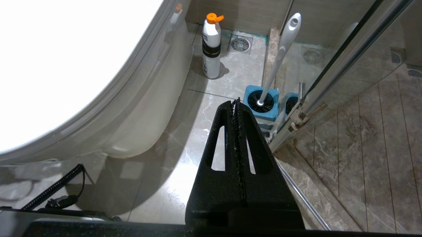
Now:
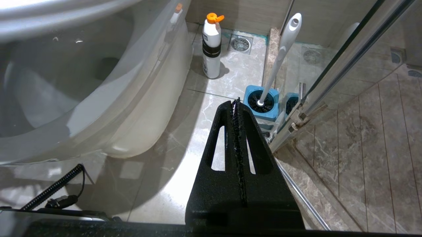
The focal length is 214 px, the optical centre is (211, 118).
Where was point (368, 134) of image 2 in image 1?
[368, 134]
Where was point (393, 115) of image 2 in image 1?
[393, 115]
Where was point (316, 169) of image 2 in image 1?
[316, 169]
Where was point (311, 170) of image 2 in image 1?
[310, 169]
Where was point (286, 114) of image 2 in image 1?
[286, 113]
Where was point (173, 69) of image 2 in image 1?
[173, 70]
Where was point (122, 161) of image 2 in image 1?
[122, 162]
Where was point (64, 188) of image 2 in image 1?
[64, 188]
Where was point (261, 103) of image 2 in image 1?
[261, 103]
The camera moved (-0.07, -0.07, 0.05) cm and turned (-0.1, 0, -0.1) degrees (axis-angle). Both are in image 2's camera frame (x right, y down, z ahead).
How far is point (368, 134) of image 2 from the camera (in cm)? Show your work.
Same point in image 1: (368, 134)
Lens distortion: small
With the camera's turn undone = (368, 134) rotated by (0.1, 0, 0.1) degrees = (368, 134)
Parallax in x = 368 - 368 = 0 px, too small to triangulate
Estimated depth: about 67.0 cm
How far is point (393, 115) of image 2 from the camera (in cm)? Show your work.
Same point in image 1: (393, 115)
Lens distortion: small
With the camera's turn undone = (393, 115) rotated by (0.1, 0, 0.1) degrees = (393, 115)
Parallax in x = 393 - 393 = 0 px, too small to triangulate
Estimated depth: about 69.8 cm
